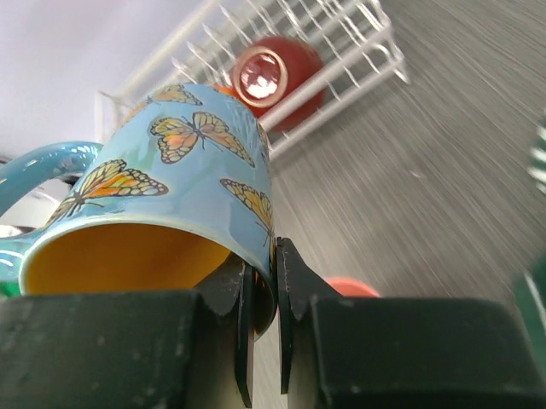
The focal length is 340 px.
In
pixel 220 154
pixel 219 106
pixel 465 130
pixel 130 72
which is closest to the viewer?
pixel 220 154

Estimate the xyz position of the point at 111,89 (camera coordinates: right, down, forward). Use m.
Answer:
(-0.337, -0.238, 0.684)

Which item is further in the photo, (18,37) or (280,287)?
(18,37)

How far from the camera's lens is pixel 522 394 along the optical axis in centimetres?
2.8

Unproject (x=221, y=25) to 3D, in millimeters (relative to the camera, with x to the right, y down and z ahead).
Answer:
(-84, -283, 523)

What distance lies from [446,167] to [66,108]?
2.336 ft

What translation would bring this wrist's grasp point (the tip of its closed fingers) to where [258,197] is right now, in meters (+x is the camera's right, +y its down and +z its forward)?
(-0.003, -0.021, -0.020)

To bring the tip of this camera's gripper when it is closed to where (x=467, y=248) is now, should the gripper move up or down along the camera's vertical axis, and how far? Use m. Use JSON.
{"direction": "down", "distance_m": 0.025}

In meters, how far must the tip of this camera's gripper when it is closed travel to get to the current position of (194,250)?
0.054

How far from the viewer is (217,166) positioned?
0.396 ft

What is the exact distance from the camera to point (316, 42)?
477 mm

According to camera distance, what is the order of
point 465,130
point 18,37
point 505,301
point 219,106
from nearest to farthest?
point 219,106, point 505,301, point 465,130, point 18,37

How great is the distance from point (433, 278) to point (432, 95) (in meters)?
0.208

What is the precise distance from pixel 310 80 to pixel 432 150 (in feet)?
0.503

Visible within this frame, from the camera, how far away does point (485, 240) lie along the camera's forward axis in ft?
1.036

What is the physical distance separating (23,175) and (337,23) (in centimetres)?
44.2

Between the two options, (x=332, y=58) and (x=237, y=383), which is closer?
(x=237, y=383)

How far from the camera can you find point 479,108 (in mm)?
350

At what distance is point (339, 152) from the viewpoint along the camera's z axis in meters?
0.429

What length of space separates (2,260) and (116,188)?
0.057m

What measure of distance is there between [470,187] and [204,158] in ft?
1.015

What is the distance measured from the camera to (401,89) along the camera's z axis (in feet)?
1.331

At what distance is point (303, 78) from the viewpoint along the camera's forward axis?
1.179 ft

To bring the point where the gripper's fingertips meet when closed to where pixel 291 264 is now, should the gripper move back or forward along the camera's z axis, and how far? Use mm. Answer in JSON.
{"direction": "back", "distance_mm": 44}

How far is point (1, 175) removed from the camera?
152 millimetres

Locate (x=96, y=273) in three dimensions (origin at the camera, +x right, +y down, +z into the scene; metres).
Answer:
(-0.076, 0.030, 0.141)

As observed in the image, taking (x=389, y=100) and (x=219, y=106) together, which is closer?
(x=219, y=106)
